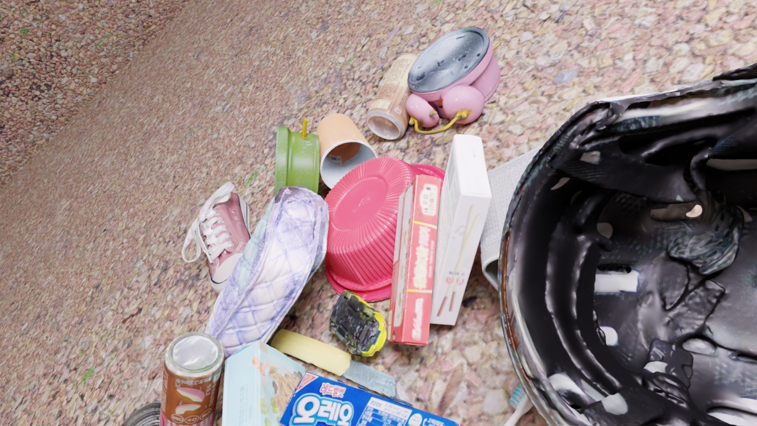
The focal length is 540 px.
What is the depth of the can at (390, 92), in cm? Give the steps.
Opposite edges: (401, 54), (390, 140)
Real size across the line of sight ~ 12.1 cm
Size in pixels = sqrt((401 - 390)**2 + (140 - 54)**2) = 87 px
Distance from the camera = focal length * real size / size in pixels = 540 * 12.1 / 87 = 75.1 cm
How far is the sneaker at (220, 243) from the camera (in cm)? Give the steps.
Opposite edges: (232, 183), (188, 263)
Real size across the line of sight ~ 13.4 cm
Size in pixels = sqrt((232 - 188)**2 + (263 - 183)**2) = 91 px
Distance from the camera = focal length * real size / size in pixels = 540 * 13.4 / 91 = 79.5 cm
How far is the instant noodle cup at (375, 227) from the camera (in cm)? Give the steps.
Opposite edges: (398, 158), (337, 293)
Real size across the line of sight ~ 17.1 cm
Size in pixels = sqrt((398 - 337)**2 + (293 - 158)**2) = 148 px
Distance from the camera = focal length * real size / size in pixels = 540 * 17.1 / 148 = 62.4 cm
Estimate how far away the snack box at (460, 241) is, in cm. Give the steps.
Opposite edges: (475, 136), (447, 325)
Real size across the line of sight ~ 17.1 cm
Size in pixels = sqrt((475 - 447)**2 + (325 - 136)**2) = 191 px
Distance from the camera = focal length * real size / size in pixels = 540 * 17.1 / 191 = 48.3 cm
